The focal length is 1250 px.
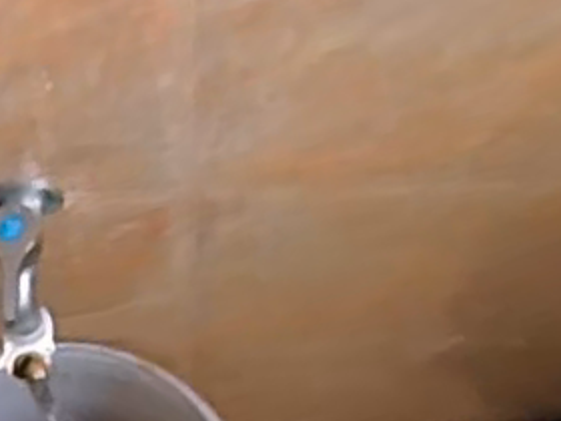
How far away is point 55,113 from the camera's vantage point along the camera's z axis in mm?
654

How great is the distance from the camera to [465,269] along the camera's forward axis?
2.937ft

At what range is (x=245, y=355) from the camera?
3.419 feet

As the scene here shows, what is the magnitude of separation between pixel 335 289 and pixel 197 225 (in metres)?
0.15

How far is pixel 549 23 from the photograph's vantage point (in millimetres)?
607

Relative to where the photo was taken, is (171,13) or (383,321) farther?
(383,321)

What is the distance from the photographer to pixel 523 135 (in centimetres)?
70.9

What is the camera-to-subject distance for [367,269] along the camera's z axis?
2.896 feet

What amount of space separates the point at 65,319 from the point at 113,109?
0.31m

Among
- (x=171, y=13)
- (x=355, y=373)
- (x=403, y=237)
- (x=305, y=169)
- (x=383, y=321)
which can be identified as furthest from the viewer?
(x=355, y=373)

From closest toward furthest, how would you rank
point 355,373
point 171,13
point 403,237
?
point 171,13 → point 403,237 → point 355,373

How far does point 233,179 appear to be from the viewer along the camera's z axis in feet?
2.42

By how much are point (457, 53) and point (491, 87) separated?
0.145 ft

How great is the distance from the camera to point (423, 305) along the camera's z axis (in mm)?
959

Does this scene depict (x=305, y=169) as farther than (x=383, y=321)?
No

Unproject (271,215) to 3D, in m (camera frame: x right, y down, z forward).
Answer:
(-0.006, 0.003, 0.785)

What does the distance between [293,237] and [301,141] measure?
132mm

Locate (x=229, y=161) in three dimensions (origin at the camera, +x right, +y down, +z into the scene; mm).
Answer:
(-29, -28, 712)

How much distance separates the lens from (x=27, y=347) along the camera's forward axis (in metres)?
0.74

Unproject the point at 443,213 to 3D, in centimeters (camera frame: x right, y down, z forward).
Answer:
(10.0, 0.1, 80.0)

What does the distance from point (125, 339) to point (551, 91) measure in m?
0.43

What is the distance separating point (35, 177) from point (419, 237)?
0.26 m
